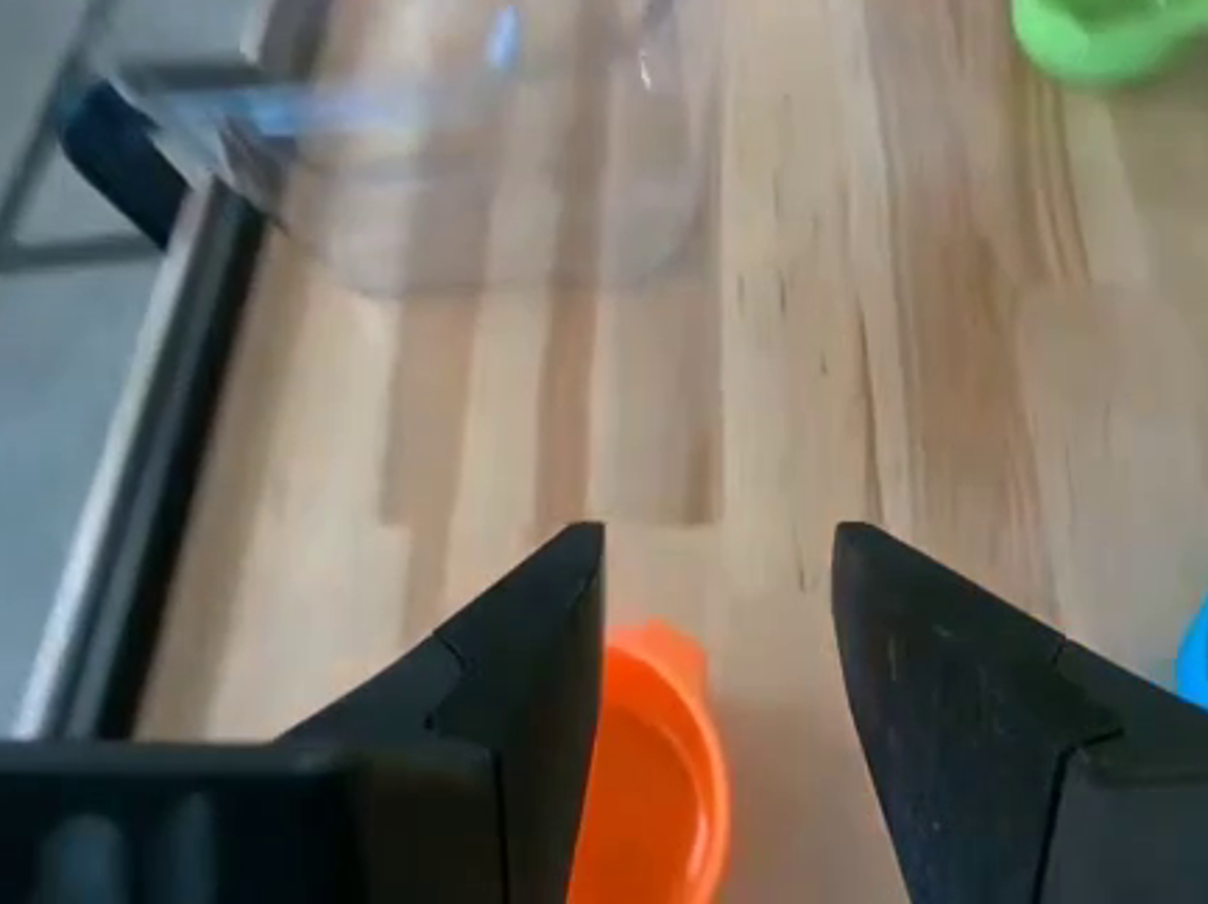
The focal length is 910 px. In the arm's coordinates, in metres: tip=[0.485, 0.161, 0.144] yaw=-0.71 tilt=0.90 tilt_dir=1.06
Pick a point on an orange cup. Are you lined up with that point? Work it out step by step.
Orange cup: pixel (651, 852)
Going straight down, the gripper lands at: (832, 763)
Offset right in the picture ≈ -0.047 m
Offset up in the picture ≈ -0.021 m
Picture right, in the arm's axes = (cos(yaw), sin(yaw)) = (cos(-0.71), sin(-0.71)) = (0.758, -0.652)
Picture up, in the arm's axes = (-sin(yaw), cos(yaw)) = (0.652, 0.758)
Move = offset right * picture right + offset up * picture up = -0.047 * (0.758, -0.652) + (-0.021) * (0.652, 0.758) = (-0.049, 0.015) m
Target = tip + move = (0.485, 0.161) + (-0.049, 0.015) = (0.436, 0.176) m
Length of the move = sqrt((-0.049)^2 + 0.015^2) = 0.051 m
Lined up (within 0.02 m)? 0.051 >= 0.02, so no
